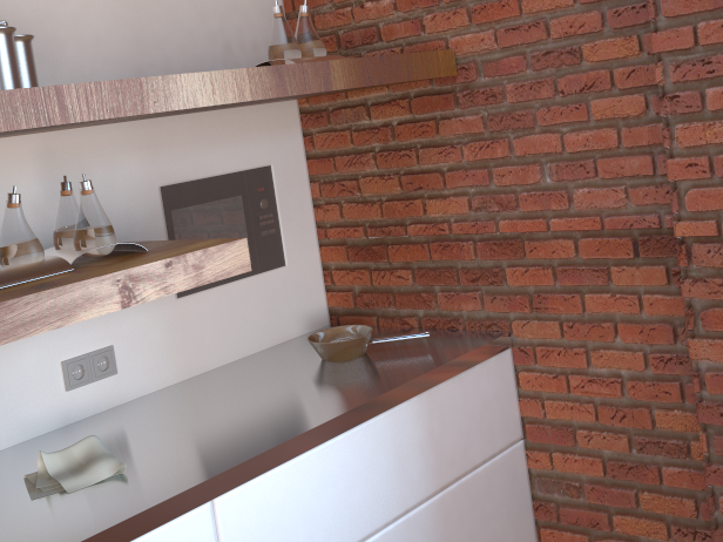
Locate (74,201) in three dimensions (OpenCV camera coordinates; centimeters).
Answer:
(-67, -16, 239)

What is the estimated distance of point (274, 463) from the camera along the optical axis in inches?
92.2

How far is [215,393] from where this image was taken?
9.40 ft

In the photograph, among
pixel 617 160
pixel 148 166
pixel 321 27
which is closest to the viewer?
pixel 617 160

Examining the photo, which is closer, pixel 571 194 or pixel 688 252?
pixel 688 252

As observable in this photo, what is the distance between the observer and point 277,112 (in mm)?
3342

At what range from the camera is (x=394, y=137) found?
3.20m

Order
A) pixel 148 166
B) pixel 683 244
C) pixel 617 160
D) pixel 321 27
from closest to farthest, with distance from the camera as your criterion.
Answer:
1. pixel 683 244
2. pixel 617 160
3. pixel 148 166
4. pixel 321 27

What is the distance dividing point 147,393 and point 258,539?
0.79 metres

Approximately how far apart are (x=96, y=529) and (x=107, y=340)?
92 centimetres

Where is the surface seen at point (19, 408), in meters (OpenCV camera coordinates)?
(-0.86, 0.34, 2.66)

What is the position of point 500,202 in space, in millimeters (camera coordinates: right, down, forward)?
(403, -200, 2987)

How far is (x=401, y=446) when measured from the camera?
2685mm

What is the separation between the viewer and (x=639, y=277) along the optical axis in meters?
2.76

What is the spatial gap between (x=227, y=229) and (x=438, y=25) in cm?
90

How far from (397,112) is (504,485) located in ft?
3.76

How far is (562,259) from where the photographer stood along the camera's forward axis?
291cm

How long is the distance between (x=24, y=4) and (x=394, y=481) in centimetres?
156

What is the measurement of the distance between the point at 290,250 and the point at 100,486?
1.29 metres

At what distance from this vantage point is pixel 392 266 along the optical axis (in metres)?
3.32

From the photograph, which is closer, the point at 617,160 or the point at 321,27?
the point at 617,160

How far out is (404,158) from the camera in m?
3.18

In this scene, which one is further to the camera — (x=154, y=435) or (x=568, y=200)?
(x=568, y=200)
